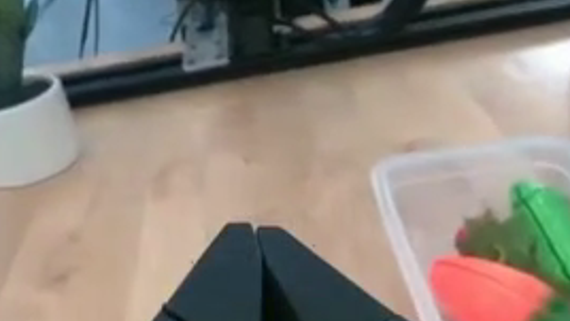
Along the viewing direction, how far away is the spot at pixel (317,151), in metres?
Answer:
Around 0.576 metres.
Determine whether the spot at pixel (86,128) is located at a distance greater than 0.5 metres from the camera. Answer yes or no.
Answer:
Yes.
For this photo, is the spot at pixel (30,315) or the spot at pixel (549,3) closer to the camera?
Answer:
The spot at pixel (30,315).
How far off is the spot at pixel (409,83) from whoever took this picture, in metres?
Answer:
Around 0.666 metres.
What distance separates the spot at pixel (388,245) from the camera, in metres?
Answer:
Around 0.450 metres.
